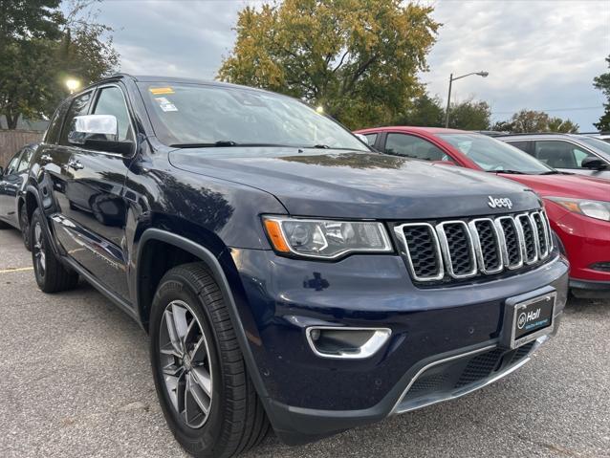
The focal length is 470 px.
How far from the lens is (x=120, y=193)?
2.44 metres

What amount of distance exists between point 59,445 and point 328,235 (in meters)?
1.56

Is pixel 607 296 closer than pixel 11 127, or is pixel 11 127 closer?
pixel 607 296

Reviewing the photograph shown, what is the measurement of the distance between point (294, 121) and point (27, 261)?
4.31m

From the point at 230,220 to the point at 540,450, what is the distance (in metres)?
1.71

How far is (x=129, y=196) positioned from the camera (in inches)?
92.3

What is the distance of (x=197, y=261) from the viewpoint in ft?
6.49

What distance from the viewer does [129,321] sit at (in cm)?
357

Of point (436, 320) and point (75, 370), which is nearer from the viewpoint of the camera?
point (436, 320)

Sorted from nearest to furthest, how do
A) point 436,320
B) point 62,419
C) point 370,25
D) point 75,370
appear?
point 436,320, point 62,419, point 75,370, point 370,25

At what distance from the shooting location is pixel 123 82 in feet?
9.47

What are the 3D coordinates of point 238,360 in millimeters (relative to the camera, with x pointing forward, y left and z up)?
(1670, 238, -473)

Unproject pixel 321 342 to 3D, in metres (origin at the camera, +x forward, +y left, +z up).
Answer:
(1.53, -0.05, -0.37)

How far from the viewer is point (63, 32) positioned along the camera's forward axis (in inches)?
985

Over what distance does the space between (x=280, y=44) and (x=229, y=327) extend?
2442 centimetres

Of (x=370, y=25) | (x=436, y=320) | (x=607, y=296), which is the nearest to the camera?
(x=436, y=320)

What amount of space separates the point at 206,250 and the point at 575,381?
2.35m

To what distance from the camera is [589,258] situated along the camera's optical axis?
3638 mm

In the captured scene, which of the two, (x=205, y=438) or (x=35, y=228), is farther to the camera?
(x=35, y=228)

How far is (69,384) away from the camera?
2.58 m

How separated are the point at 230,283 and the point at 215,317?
0.17 metres

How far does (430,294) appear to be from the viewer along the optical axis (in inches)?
63.2

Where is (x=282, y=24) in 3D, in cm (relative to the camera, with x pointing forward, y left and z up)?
(2389, 115, 1048)
